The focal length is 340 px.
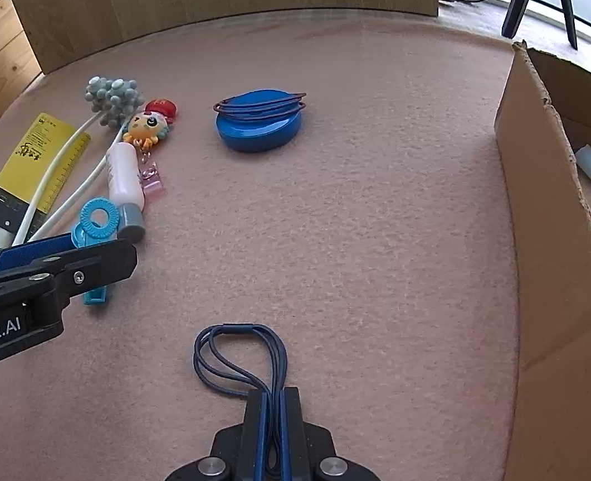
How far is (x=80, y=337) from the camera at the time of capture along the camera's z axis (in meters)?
0.142

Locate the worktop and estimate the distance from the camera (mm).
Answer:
[355, 258], 147 mm

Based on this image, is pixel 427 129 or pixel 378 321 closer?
pixel 378 321

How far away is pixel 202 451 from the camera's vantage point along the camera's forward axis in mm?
110

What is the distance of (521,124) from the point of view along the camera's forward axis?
5.24 inches

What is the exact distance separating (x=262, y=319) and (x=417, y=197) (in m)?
0.094

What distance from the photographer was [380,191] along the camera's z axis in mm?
165

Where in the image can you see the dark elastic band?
[240, 355]

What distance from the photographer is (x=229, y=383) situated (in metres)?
0.124

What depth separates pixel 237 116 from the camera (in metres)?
0.185

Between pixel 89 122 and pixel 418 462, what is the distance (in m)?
0.286

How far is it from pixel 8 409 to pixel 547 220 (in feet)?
0.898

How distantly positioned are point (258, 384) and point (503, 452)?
0.102m

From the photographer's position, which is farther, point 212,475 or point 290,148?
point 290,148

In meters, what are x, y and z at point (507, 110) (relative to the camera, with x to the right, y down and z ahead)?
(0.115, -0.077, 0.154)

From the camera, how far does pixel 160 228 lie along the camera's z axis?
170 mm

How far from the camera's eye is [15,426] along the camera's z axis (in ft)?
0.388

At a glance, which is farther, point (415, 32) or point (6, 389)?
point (415, 32)

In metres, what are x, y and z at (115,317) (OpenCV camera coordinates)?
(-0.086, 0.034, 0.146)
